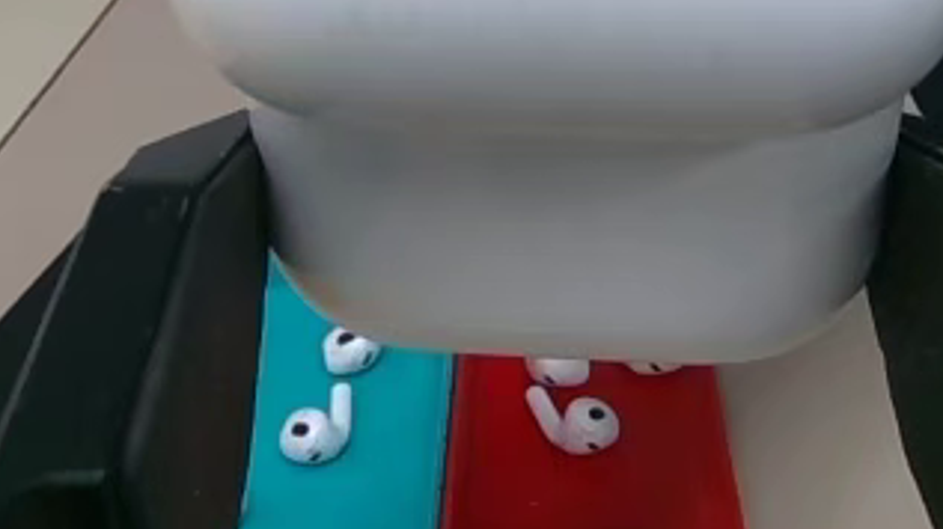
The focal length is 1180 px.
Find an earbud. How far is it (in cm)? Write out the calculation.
Position in the image: (581, 429)
Edges: (534, 415), (615, 433)
Apparent span = sqrt((615 - 534)**2 + (433 - 415)**2) = 83 px
True span ~ 2.2 cm
Depth = focal length * true span / apparent span = 1180 * 2.2 / 83 = 31.3 cm
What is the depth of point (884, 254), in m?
0.10
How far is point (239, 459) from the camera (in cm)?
8.5
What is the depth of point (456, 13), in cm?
7.4
